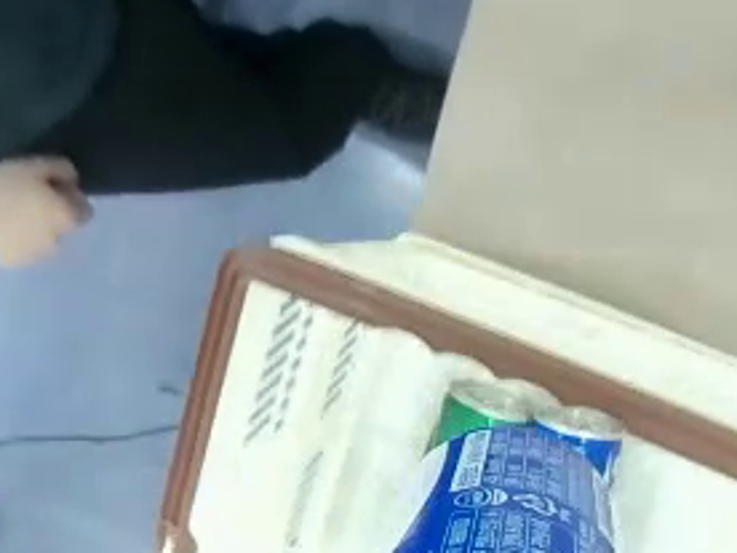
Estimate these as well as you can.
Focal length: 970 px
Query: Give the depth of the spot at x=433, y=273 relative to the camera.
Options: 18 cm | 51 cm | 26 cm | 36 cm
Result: 51 cm
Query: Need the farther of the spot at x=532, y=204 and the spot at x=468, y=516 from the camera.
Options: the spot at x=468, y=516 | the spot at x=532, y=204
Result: the spot at x=532, y=204
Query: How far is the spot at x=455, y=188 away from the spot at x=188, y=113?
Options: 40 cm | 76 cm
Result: 40 cm
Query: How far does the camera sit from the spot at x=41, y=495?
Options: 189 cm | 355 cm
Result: 189 cm
